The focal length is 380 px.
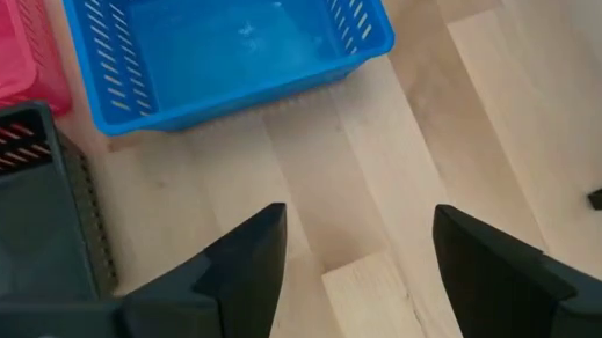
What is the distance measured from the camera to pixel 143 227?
23.2cm

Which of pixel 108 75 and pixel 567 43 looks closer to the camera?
pixel 108 75

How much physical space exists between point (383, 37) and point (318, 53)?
63 mm

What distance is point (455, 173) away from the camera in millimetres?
237

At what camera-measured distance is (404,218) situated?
233 millimetres

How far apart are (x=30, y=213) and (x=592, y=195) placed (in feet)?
1.148

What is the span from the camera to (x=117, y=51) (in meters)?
0.218

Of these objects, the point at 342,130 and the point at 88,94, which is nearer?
the point at 88,94

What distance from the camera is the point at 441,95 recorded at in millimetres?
244

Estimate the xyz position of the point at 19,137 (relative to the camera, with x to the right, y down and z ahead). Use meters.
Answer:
(-0.145, -0.017, 0.203)

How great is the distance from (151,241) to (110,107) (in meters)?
0.084

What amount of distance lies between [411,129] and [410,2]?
90mm

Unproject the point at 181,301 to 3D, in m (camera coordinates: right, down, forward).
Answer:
(-0.017, 0.019, 0.057)

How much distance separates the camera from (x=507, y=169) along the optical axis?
238mm

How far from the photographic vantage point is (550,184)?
236 mm

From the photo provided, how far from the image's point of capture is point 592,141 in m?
0.240

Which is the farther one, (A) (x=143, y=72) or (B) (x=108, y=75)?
(A) (x=143, y=72)

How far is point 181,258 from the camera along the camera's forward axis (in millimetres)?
230

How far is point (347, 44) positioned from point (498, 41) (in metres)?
0.110

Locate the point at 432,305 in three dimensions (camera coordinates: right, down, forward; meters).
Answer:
(0.081, 0.083, 0.227)

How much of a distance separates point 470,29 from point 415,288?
0.586 ft
